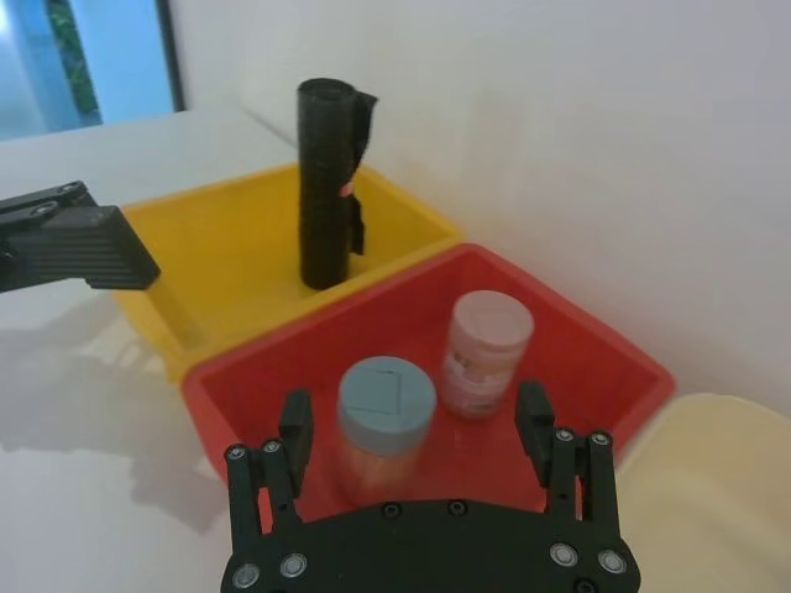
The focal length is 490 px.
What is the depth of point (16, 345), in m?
0.340
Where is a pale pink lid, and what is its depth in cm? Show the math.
Pixel: (492, 320)
Opposite edges: (454, 313), (533, 328)
Span in pixels = √((533 - 454)² + (328 - 313)²) = 80 px
Physical span ≈ 4.8 cm
Distance from the camera = focal length × physical span / span in pixels = 490 × 4.8 / 80 = 29.4 cm
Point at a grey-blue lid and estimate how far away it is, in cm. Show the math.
Pixel: (388, 395)
Opposite edges: (379, 453), (393, 358)
Span in pixels = √((393 - 379)² + (453 - 358)²) = 96 px
Physical span ≈ 5.0 cm
Distance from the camera = focal length × physical span / span in pixels = 490 × 5.0 / 96 = 25.5 cm
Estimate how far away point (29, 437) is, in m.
0.293
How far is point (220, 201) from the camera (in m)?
0.405
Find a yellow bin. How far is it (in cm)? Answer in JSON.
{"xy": [220, 240], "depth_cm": 42.1}
